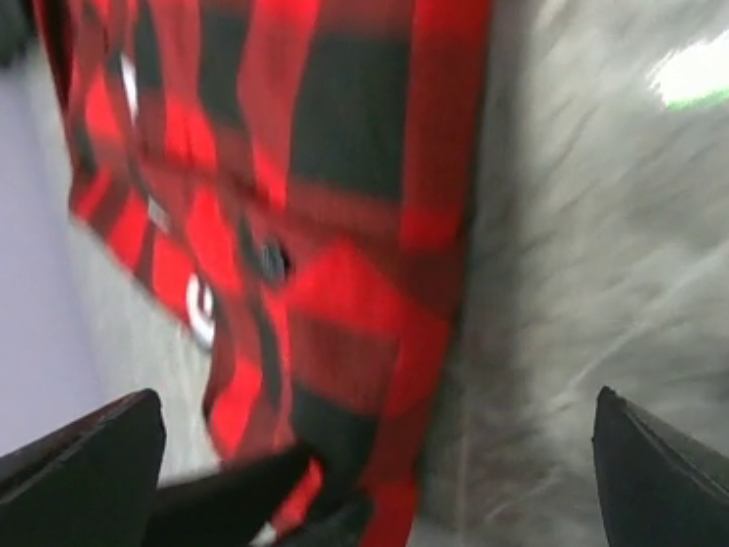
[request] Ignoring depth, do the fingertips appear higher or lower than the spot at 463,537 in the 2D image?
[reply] The fingertips are higher in the 2D image.
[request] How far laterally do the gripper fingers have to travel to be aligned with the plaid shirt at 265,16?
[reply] 3.4 cm to the left or so.
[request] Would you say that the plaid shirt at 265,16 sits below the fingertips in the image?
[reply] No.
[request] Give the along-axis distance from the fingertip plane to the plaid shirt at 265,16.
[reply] 12.1 cm from the fingertips.
